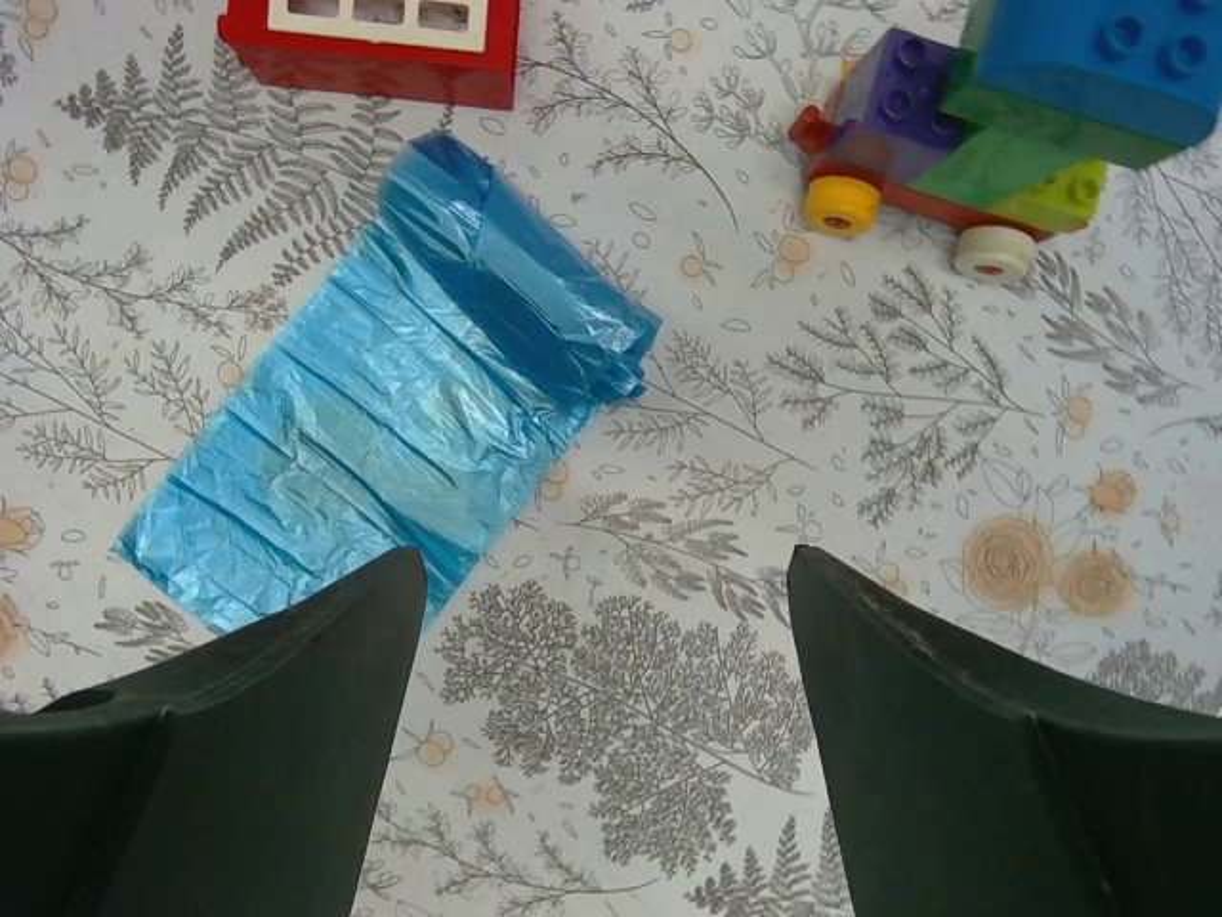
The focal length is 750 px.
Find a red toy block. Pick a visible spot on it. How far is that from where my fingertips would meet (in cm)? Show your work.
Where the fingertips would meet: at (604, 563), depth ≈ 14.9 cm
Red toy block: at (375, 62), depth ≈ 26.1 cm
Ahead = object depth - fingertip depth = 26.1 - 14.9 = 11.2 cm
Right of the fingertips ≈ -8.2 cm
Down from the fingertips ≈ -16.1 cm
Distance = sqrt(ahead^2 + right^2 + down^2) = sqrt(11.2^2 + (-8.2)^2 + (-16.1)^2) = 21.3 cm
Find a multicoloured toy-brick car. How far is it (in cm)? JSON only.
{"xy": [990, 138], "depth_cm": 22.5}
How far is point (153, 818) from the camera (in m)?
0.064
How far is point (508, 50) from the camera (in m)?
0.260
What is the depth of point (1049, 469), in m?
0.313
